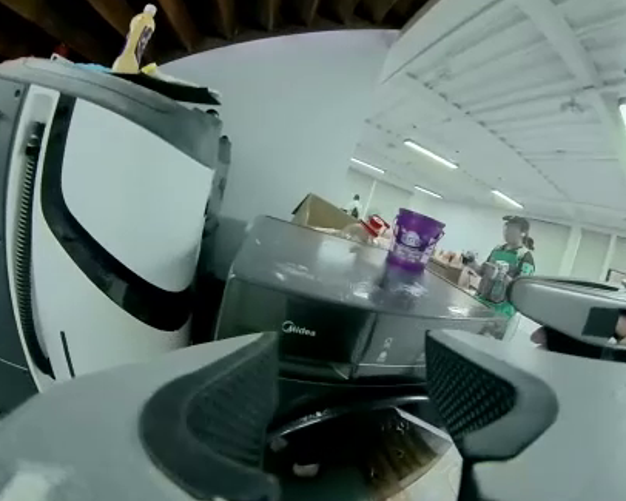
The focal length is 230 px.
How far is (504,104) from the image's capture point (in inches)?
65.39

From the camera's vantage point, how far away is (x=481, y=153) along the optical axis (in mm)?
2926

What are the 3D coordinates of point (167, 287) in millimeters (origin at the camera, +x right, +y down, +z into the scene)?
(-303, 81, 461)

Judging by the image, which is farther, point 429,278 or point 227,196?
point 227,196

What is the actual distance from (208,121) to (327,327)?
526 mm

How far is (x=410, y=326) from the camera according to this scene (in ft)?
1.092

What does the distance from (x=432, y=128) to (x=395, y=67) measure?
162.2 cm

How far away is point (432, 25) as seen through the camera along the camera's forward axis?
1.005m

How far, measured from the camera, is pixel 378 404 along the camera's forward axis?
32.8 cm

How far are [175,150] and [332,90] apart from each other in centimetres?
147.3

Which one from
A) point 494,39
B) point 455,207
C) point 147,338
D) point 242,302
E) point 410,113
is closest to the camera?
point 242,302

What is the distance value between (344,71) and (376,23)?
0.496m

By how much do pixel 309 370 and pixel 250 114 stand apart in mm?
1539

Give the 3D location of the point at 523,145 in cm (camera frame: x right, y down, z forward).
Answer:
(278.8, -135.5, 215.9)

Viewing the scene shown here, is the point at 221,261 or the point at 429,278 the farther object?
the point at 221,261

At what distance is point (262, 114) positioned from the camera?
1.388 meters

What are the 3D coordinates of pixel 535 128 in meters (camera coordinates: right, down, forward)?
(2.521, -1.350, 1.711)

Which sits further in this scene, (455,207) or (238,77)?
(455,207)

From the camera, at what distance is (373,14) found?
115.2cm

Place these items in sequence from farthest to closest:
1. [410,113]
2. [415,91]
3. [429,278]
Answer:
1. [410,113]
2. [415,91]
3. [429,278]

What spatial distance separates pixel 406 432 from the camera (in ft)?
1.094

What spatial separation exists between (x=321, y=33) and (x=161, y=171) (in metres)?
1.683

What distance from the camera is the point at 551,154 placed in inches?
76.61
